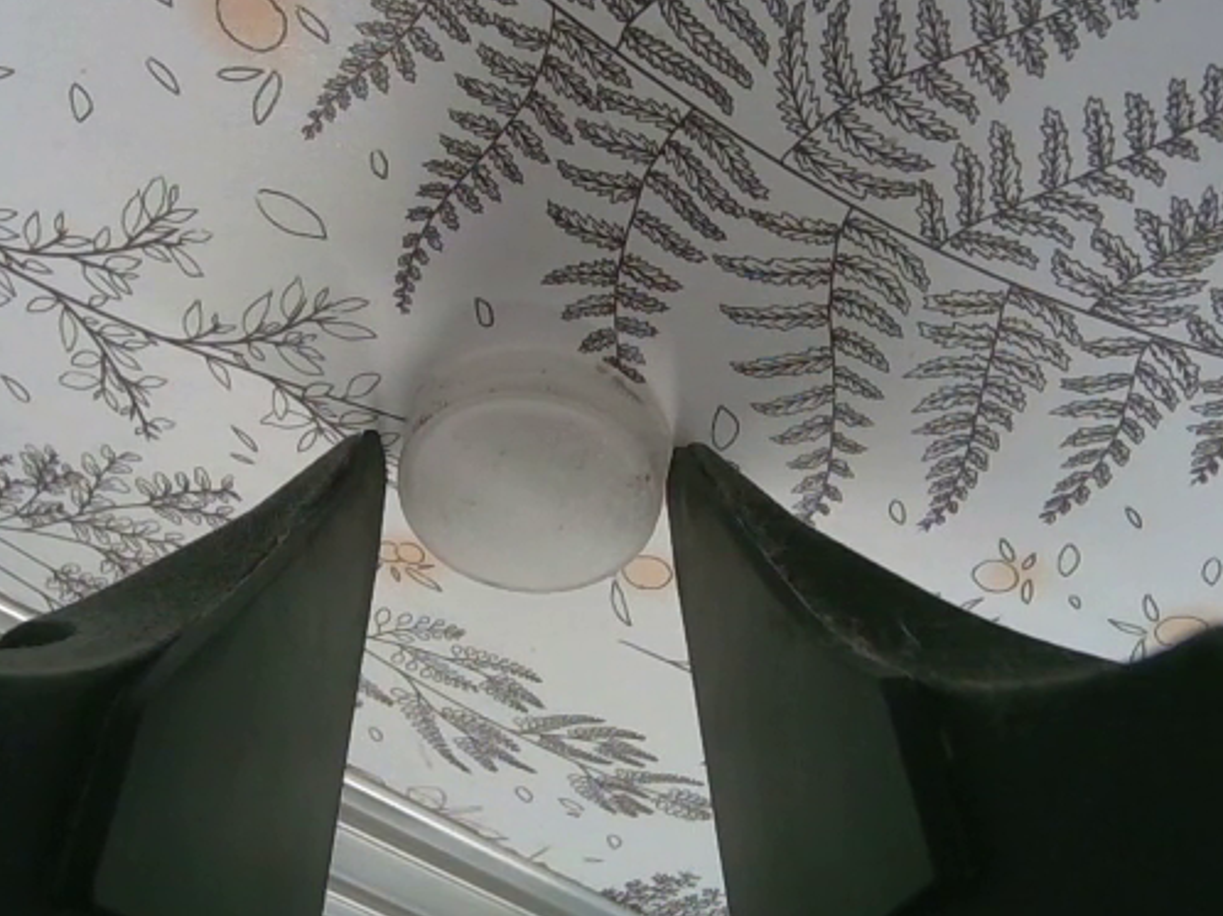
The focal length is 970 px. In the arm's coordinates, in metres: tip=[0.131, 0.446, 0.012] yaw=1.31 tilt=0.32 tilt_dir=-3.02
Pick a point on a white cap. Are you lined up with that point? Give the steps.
White cap: at (534, 472)
Where the gripper would land: (521, 456)
Error right in the picture ≈ 0.004 m
Error up in the picture ≈ 0.006 m
Picture right, in the arm's axes = (cos(yaw), sin(yaw)) = (cos(1.31), sin(1.31)) = (0.258, 0.966)
Picture up, in the arm's axes = (-sin(yaw), cos(yaw)) = (-0.966, 0.258)
Move = error right * picture right + error up * picture up = 0.004 * (0.258, 0.966) + 0.006 * (-0.966, 0.258) = (-0.005, 0.005) m
Goal = tip + move = (0.131, 0.446) + (-0.005, 0.005) = (0.126, 0.451) m
Length of the move = sqrt((-0.005)^2 + 0.005^2) = 0.007 m
Lined up (within 0.02 m)? 0.007 < 0.02, so yes
